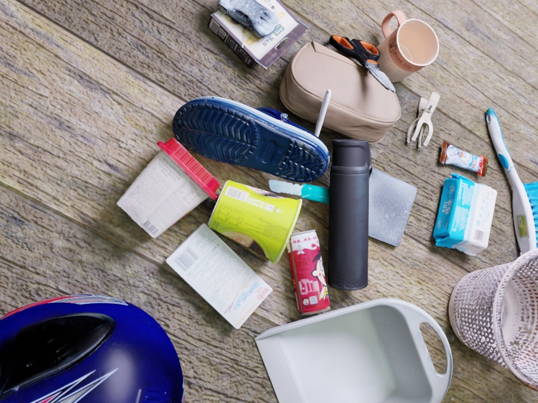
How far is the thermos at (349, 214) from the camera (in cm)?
90.3
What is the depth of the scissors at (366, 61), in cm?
90.8
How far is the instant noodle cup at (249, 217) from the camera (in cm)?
85.8
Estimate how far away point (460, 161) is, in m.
1.03
